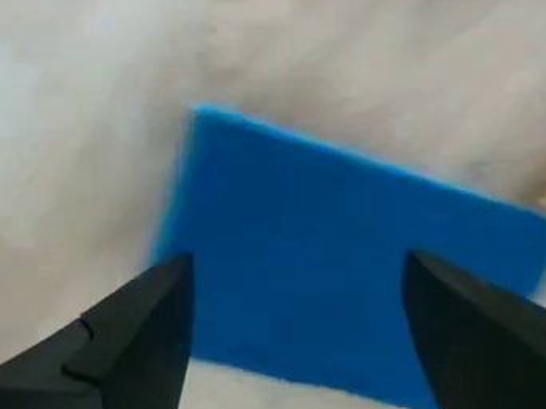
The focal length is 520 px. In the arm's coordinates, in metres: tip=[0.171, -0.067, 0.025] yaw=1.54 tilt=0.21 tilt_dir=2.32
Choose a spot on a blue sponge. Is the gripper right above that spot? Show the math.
Blue sponge: at (297, 218)
Spot straight below the gripper: (264, 218)
Error right in the image ≈ 0.009 m
Error up in the image ≈ 0.000 m
Image right, in the arm's axes = (cos(yaw), sin(yaw)) = (cos(1.54), sin(1.54)) = (0.031, 1.000)
Image up, in the arm's axes = (-sin(yaw), cos(yaw)) = (-1.000, 0.031)
Move = error right · image right + error up · image up = 0.009 · (0.031, 1.000) + 0.000 · (-1.000, 0.031) = (0.000, 0.009) m
New position = tip + move = (0.171, -0.067) + (0.000, 0.009) = (0.171, -0.058) m
Distance to move = √(0.000² + 0.009²) = 0.009 m
Lined up (within 0.02 m)? 0.009 < 0.02, so yes
